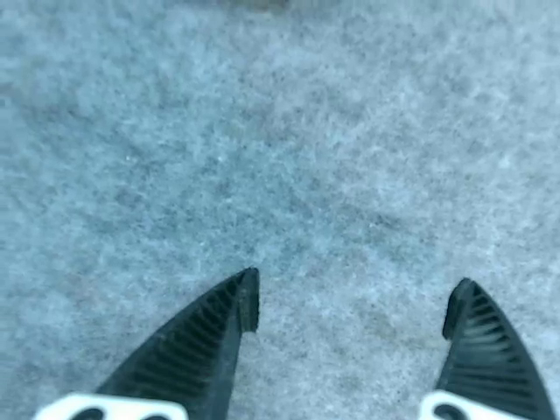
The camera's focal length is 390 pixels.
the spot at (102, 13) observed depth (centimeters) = 11.1
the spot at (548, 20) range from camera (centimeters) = 11.7
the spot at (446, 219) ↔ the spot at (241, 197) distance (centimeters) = 6.3
